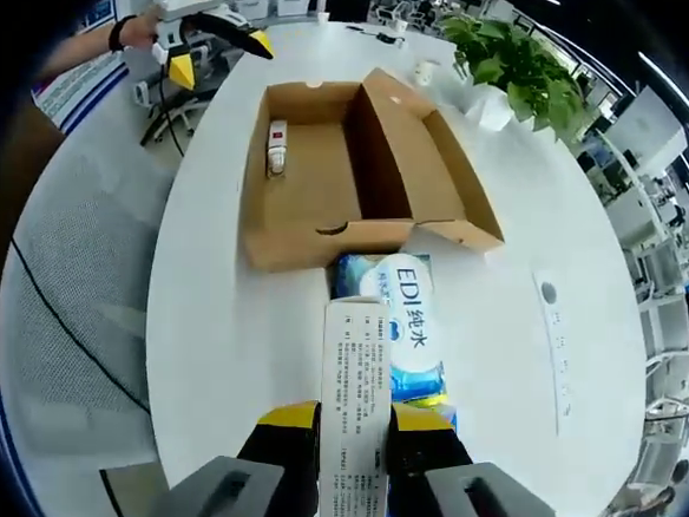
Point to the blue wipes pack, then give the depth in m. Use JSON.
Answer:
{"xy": [404, 326], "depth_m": 0.196}

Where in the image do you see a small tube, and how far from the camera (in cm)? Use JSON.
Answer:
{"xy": [276, 146], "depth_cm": 32.7}

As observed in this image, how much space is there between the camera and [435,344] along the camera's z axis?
19.3 cm

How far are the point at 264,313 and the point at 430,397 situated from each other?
0.648 ft

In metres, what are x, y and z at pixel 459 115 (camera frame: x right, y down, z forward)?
(0.277, -0.368, 0.500)

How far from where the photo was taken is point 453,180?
35.6cm

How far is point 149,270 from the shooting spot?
274 mm

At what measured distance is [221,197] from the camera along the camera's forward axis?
316mm

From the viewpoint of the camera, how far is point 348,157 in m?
0.365

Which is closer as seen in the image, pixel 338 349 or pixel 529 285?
pixel 338 349

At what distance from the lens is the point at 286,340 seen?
245mm

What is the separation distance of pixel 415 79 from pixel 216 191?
597mm

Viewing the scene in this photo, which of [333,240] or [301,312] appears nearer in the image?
[333,240]

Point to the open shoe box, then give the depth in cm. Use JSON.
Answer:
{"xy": [319, 184], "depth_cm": 33.5}

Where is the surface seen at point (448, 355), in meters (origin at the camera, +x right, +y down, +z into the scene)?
(0.121, 0.110, 0.254)

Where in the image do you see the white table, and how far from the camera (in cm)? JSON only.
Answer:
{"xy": [236, 338], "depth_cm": 24.0}

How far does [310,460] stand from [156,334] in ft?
0.910

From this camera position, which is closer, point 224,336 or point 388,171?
point 224,336

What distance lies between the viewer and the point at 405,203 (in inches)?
9.19

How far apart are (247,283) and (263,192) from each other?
0.126 metres

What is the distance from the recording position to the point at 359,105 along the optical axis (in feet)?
1.149
